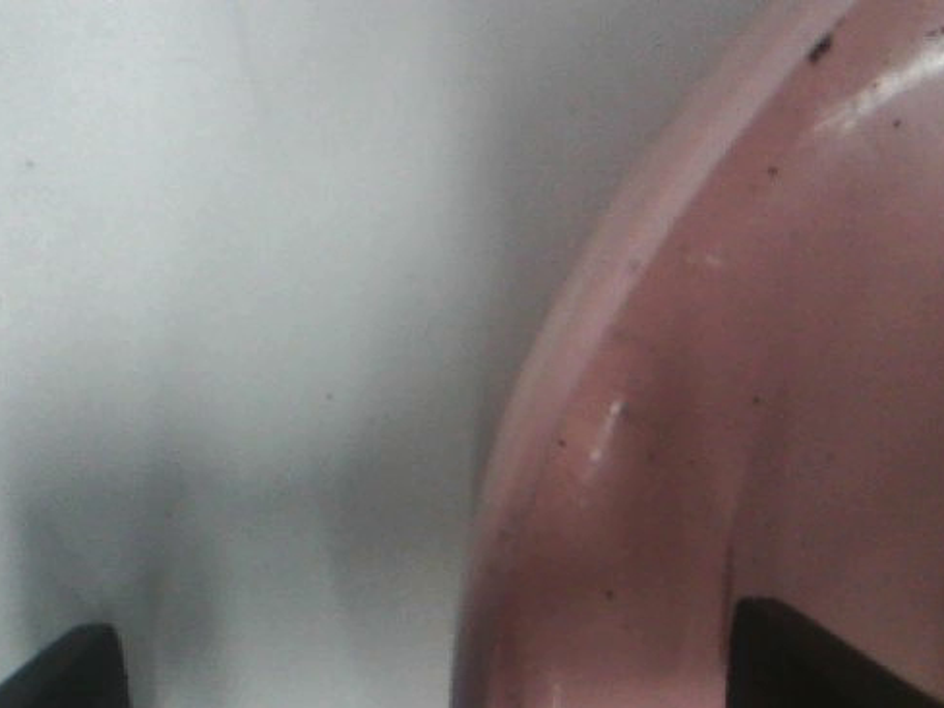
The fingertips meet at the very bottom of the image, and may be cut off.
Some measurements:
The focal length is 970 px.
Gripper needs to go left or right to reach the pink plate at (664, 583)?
right
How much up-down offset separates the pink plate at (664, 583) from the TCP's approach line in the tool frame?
0.5 inches up
